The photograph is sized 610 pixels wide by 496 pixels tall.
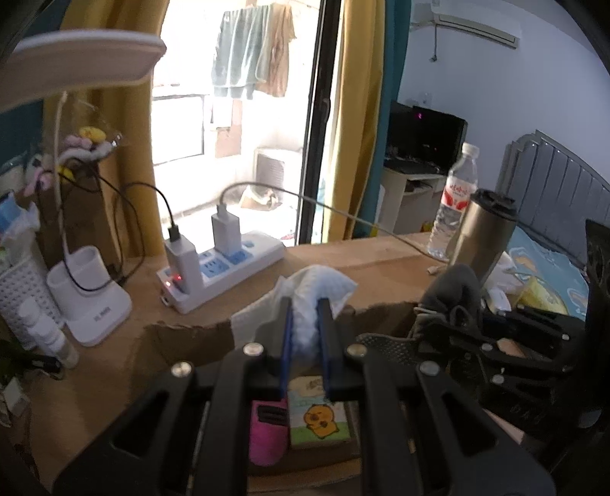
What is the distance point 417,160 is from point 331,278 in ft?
5.532

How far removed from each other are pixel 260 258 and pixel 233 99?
4.782 feet

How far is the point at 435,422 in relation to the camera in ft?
0.142

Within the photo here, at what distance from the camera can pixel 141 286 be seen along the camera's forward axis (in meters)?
0.276

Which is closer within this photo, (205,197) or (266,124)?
(266,124)

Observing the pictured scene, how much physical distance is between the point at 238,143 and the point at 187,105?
537 mm

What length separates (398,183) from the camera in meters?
1.113

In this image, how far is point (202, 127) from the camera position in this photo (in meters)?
1.532

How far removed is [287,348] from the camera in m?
0.084

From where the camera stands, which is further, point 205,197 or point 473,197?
point 205,197

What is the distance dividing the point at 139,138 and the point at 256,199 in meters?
1.894

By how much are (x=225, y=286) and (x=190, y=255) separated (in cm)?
7.7

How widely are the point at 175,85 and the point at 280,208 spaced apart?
4.508ft

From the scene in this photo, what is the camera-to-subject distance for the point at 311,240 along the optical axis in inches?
55.58

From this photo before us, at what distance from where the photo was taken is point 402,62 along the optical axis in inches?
43.04

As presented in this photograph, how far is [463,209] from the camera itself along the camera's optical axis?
0.344 m

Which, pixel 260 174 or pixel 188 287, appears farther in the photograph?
pixel 260 174

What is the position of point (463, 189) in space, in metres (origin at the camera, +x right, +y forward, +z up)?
(0.278, 0.333, 0.102)

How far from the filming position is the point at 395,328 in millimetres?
223

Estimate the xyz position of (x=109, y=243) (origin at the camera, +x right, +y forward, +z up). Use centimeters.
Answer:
(-27.8, 24.8, 0.6)

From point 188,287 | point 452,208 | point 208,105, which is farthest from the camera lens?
point 208,105

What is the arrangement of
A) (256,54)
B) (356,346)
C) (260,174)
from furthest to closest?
1. (260,174)
2. (256,54)
3. (356,346)

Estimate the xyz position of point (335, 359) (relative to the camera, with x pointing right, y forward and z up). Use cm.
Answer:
(1.1, 7.6, -4.0)
